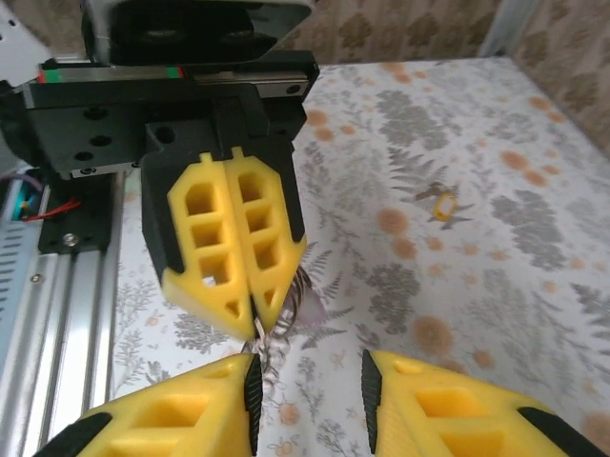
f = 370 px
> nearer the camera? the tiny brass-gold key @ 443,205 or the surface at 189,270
surface at 189,270
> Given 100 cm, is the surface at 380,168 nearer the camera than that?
yes
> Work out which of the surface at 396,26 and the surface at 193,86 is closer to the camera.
surface at 193,86
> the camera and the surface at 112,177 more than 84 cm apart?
no
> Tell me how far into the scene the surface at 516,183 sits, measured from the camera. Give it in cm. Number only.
52.3
